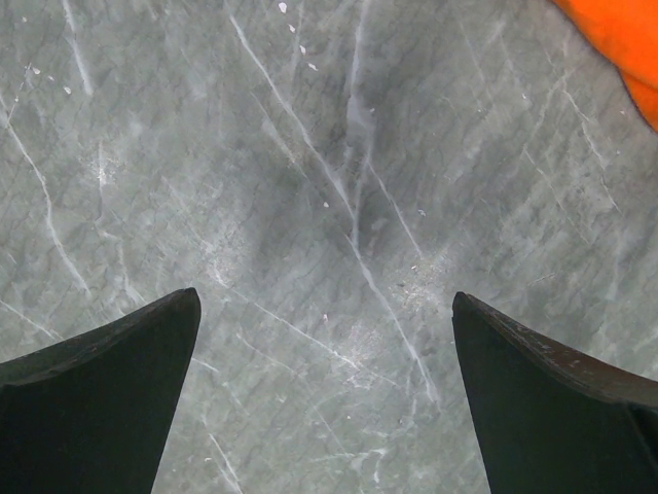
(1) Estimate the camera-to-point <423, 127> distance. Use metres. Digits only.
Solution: 0.222
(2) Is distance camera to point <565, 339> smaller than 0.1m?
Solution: Nope.
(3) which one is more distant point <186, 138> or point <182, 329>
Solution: point <186, 138>
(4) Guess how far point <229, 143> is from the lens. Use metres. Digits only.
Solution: 0.224
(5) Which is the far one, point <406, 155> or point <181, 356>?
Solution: point <406, 155>
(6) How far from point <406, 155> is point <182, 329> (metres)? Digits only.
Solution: 0.141
